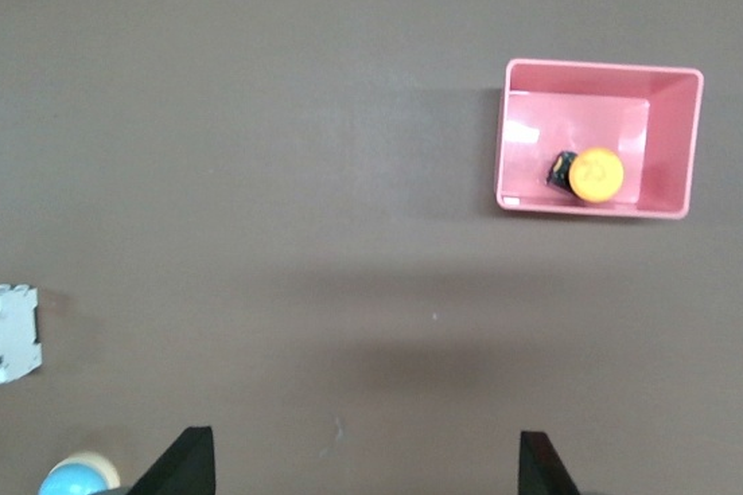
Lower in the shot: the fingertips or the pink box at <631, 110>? the fingertips
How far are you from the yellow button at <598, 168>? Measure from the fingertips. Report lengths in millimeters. 285
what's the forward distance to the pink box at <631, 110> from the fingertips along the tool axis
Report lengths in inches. 11.8
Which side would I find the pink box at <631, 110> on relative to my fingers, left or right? right
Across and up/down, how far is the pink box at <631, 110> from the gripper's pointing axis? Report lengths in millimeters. 209 to the right and 150 up
